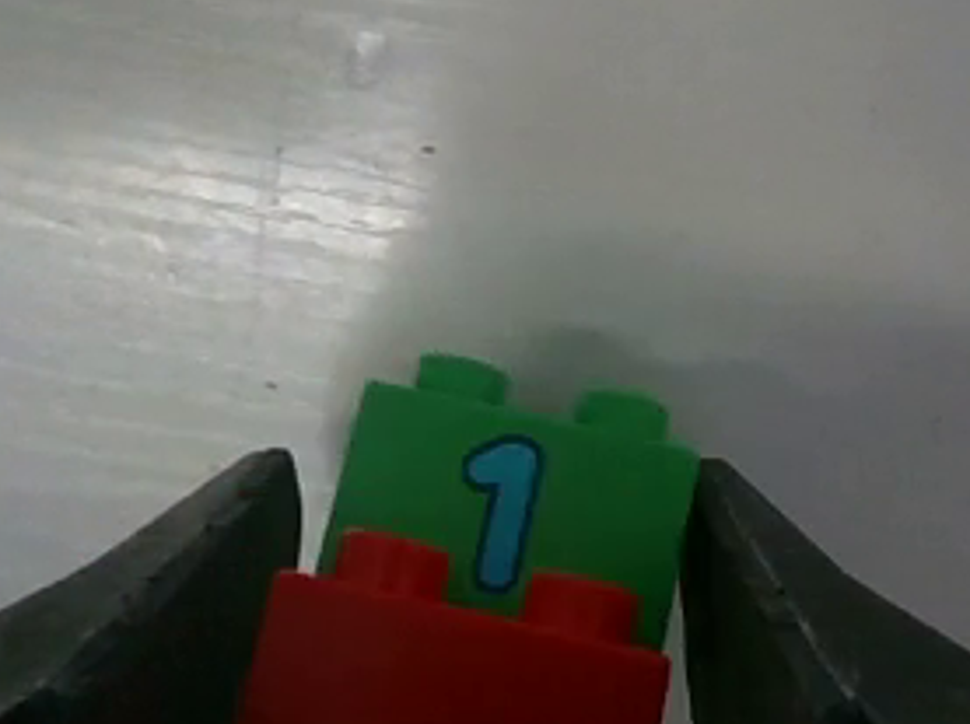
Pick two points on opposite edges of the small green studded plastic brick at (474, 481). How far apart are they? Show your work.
Physical size ≈ 3.3 cm
Opposite edges: (347, 454), (682, 527)
Size in pixels = √((682 - 347)² + (527 - 454)²) = 343 px
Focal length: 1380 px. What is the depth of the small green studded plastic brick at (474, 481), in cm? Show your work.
Depth = focal length × physical size / size in pixels = 1380 × 3.3 / 343 = 13.3 cm
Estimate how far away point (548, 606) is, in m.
0.117
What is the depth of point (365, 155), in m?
0.148
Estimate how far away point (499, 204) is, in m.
0.147
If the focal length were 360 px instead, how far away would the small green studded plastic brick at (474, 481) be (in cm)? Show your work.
Depth = focal length × physical size / size in pixels = 360 × 3.3 / 343 = 3.5 cm
